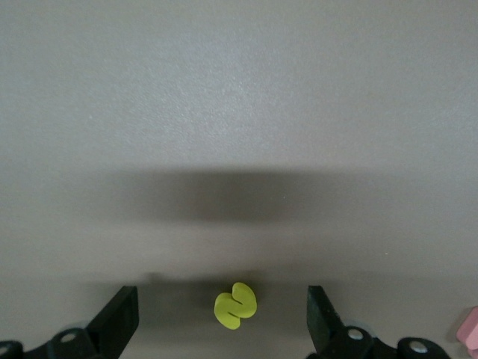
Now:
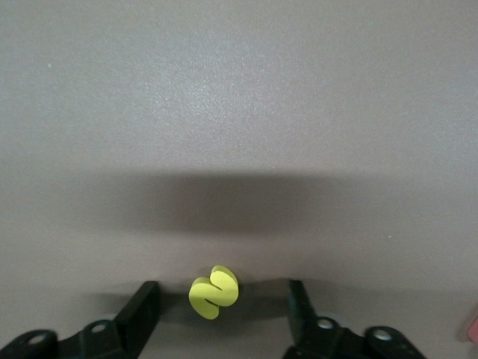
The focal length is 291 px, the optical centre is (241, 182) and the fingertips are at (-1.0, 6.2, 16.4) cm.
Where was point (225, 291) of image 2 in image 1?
[245, 305]
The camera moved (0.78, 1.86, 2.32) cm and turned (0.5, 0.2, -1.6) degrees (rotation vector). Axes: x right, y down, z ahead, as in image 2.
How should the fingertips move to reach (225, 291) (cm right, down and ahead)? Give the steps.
Same point in image 1: (245, 305)
Lens distortion: small
With the camera's turn undone = (245, 305) rotated by (-0.5, -0.2, 1.6) degrees = (241, 308)
Parallax in y = 308 - 291 = 17 px
Pixels from centre = 308 - 182 = 126 px
Depth = (focal length * move down - pixels from centre * move ahead) / parallax = (291 * 1.86 - 126 * 2.32) / 17 = (541.26 - 292.32) / 17 = 248.94 / 17 = 14.6 cm
Right of the camera = (x - centre x) * depth / focal length = (225 - 241) * 14.6 / 291 = -0.8 cm
Down from the camera = (y - centre y) * depth / focal length = (291 - 182) * 14.6 / 291 = 5.5 cm
From the fingertips = (right, down, depth) - fingertips = (-0.8, 5.5, 14.6) - (-1.0, 6.2, 16.4) = (0.2, -0.7, -1.8) cm
If I closed now, would that point be between the fingertips? yes
